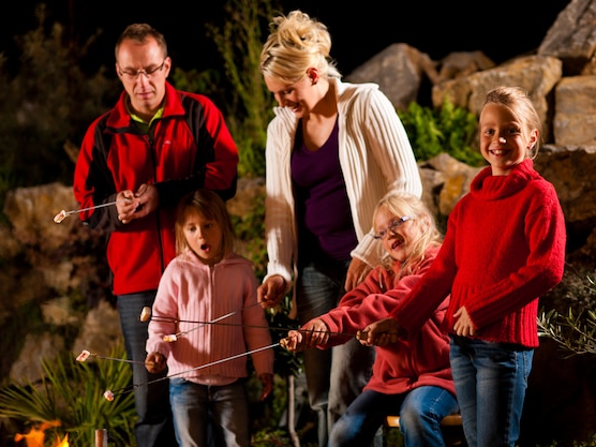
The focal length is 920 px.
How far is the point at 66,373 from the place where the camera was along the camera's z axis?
6.68 m

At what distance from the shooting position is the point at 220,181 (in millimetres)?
4492

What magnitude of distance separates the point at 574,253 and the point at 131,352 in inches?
103

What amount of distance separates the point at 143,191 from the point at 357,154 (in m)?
1.04

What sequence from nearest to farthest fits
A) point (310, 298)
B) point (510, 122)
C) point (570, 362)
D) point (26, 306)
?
point (510, 122), point (310, 298), point (570, 362), point (26, 306)

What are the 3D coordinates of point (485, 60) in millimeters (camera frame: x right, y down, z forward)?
(1573, -1371, 7751)

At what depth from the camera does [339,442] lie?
3.82 m

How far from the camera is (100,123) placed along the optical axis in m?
4.60

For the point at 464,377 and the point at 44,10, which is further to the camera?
the point at 44,10

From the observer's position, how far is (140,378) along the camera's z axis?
4545 millimetres

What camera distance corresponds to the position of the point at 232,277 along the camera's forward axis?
4.39m

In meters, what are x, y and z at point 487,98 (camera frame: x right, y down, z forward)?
(0.70, -0.47, 3.43)

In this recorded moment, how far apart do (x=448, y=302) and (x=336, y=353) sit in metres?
0.57

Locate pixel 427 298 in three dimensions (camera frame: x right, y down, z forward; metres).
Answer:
(0.51, 0.30, 3.65)

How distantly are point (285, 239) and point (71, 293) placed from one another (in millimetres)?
3292

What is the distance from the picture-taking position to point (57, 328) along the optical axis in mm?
6973

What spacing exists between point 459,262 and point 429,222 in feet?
1.82

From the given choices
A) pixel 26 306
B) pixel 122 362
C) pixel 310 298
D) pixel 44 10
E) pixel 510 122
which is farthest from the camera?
pixel 44 10

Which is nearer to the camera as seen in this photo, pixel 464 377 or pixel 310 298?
pixel 464 377

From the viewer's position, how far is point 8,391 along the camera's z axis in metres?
6.12

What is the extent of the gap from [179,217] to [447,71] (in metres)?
3.90

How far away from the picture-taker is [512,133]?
132 inches

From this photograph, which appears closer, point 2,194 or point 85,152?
point 85,152
